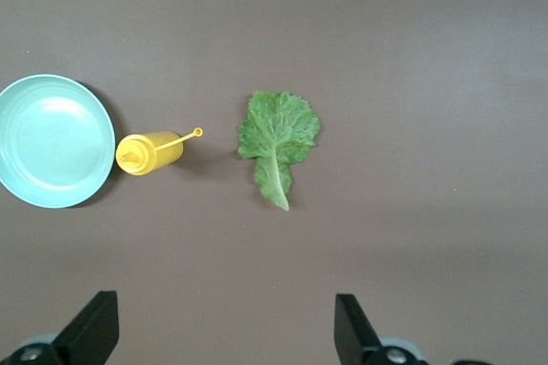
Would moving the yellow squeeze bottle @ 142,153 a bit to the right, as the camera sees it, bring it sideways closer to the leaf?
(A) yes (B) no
A
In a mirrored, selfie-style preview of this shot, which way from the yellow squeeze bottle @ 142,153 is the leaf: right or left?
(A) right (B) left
B
